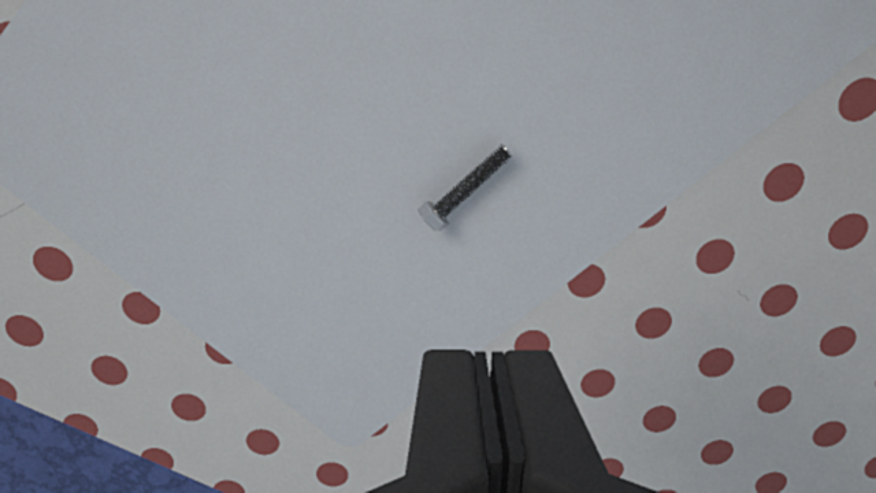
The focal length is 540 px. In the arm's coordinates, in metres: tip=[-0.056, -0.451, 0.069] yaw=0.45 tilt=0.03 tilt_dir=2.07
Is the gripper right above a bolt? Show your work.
Bolt: pixel (463, 189)
Spot straight below the gripper: (452, 175)
Offset right in the image ≈ 0.004 m
Offset up in the image ≈ -0.004 m
Image right, in the arm's axes = (cos(yaw), sin(yaw)) = (cos(0.45), sin(0.45)) = (0.900, 0.435)
Image up, in the arm's axes = (-sin(yaw), cos(yaw)) = (-0.435, 0.900)
Move = offset right × image right + offset up × image up = 0.004 × (0.900, 0.435) + (-0.004) × (-0.435, 0.900) = (0.005, -0.002) m
New position = tip + move = (-0.056, -0.451) + (0.005, -0.002) = (-0.051, -0.453) m
Length of the move = √(0.005² + (-0.002)²) = 0.005 m
Lined up (within 0.02 m)? 0.005 < 0.02, so yes
